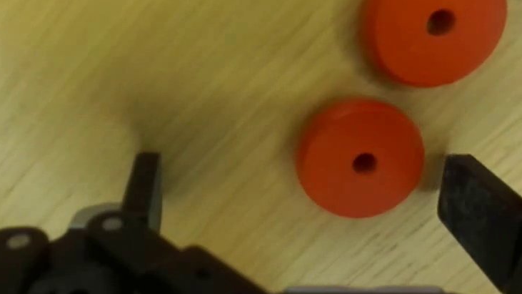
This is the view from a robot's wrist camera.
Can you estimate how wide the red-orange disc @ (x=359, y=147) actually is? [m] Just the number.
0.037

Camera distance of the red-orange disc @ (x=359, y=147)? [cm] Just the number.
14.8

